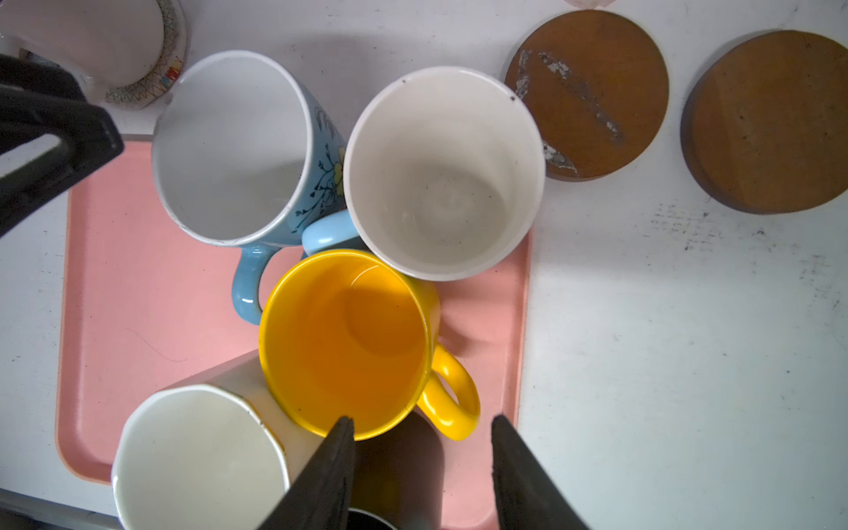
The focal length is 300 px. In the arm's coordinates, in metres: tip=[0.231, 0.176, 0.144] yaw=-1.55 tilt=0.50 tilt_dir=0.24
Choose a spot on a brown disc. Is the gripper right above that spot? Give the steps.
Brown disc: pixel (764, 126)
Going straight down, the gripper lands at: (435, 374)
Offset right in the image ≈ 0.210 m
Offset up in the image ≈ 0.137 m
Image right, in the arm's axes = (cos(yaw), sin(yaw)) = (cos(-1.55), sin(-1.55)) = (0.021, -1.000)
Image up, in the arm's axes = (-sin(yaw), cos(yaw)) = (1.000, 0.021)
Move = offset right × image right + offset up × image up = 0.210 × (0.021, -1.000) + 0.137 × (1.000, 0.021) = (0.141, -0.207) m
Target = tip + move = (0.231, 0.176) + (0.141, -0.207) = (0.372, -0.031) m
Length of the move = √(0.141² + (-0.207)²) = 0.250 m
Lined up (within 0.02 m)? 0.250 ≥ 0.02, so no
